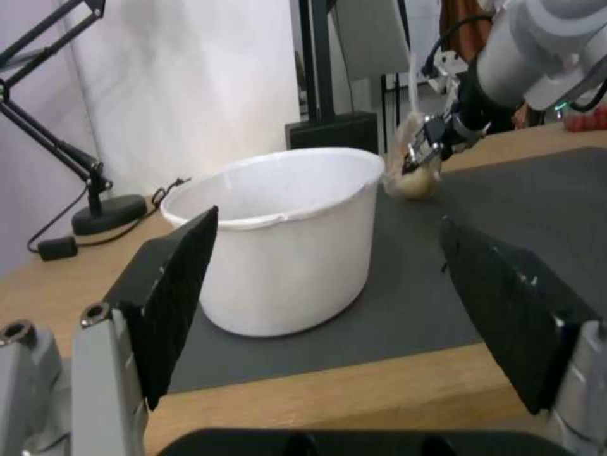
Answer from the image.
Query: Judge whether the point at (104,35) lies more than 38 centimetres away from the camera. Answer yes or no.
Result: yes
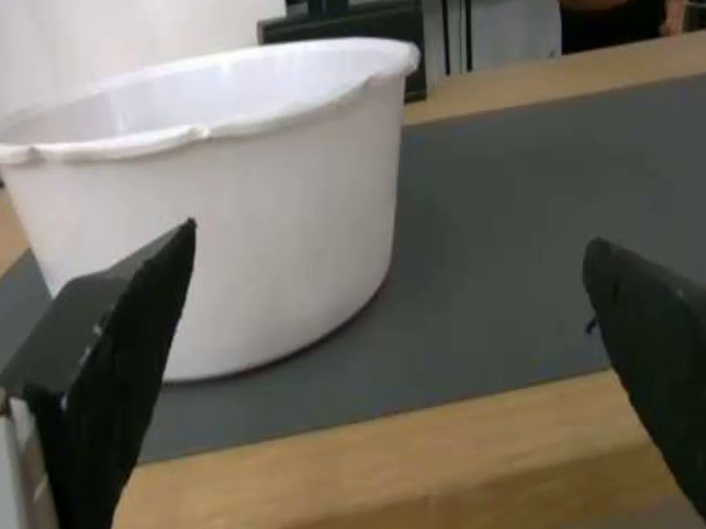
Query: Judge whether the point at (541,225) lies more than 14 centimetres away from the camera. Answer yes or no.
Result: yes
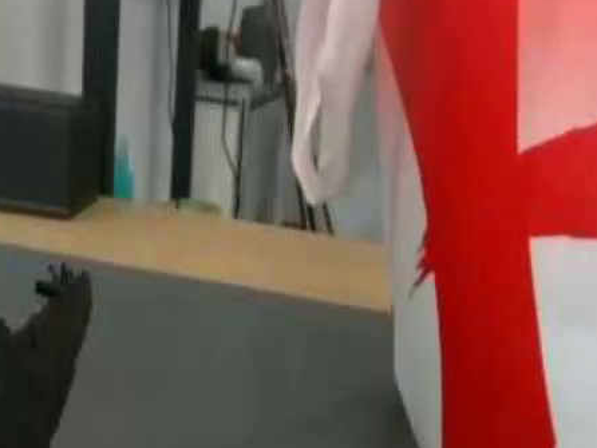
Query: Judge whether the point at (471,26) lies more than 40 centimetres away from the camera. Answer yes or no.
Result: no
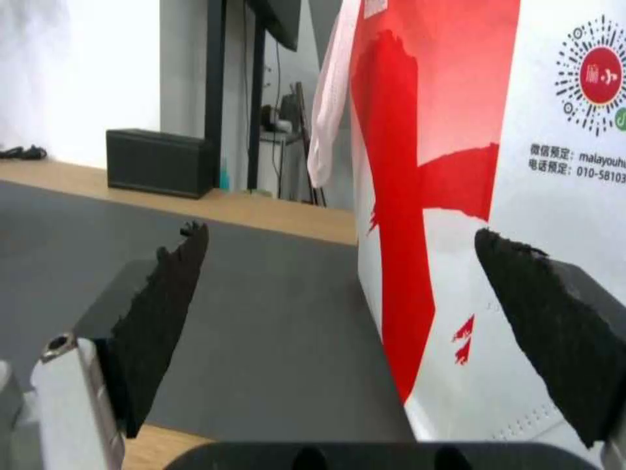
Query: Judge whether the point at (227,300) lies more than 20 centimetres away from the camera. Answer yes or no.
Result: yes
